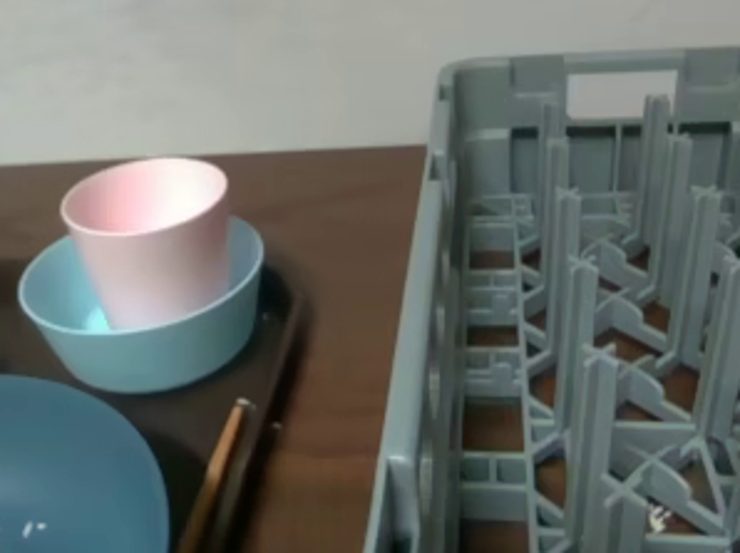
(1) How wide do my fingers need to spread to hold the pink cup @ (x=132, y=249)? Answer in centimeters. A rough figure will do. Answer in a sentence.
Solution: The width of the pink cup @ (x=132, y=249) is 7 centimeters.
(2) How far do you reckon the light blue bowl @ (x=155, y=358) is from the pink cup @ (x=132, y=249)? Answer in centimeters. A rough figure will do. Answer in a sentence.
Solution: Measured in 3D, the distance from the light blue bowl @ (x=155, y=358) to the pink cup @ (x=132, y=249) is 5 centimeters.
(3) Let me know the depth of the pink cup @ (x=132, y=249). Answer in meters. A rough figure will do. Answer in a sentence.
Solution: In this image, the depth of the pink cup @ (x=132, y=249) is roughly 0.34 meters.
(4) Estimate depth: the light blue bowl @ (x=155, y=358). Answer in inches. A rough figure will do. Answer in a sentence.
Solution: Relative to the camera, the light blue bowl @ (x=155, y=358) sits at a depth of 14 inches.
